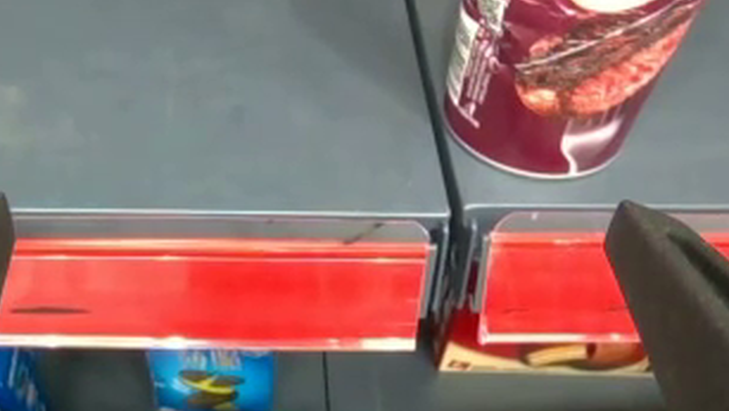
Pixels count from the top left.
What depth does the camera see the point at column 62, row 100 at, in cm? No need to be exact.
27 centimeters
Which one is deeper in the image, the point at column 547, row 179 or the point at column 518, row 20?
The point at column 547, row 179
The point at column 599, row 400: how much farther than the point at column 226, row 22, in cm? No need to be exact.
37 centimeters
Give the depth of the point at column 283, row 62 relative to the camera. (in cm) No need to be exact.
30 centimeters
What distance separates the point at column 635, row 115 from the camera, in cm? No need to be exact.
27 centimeters
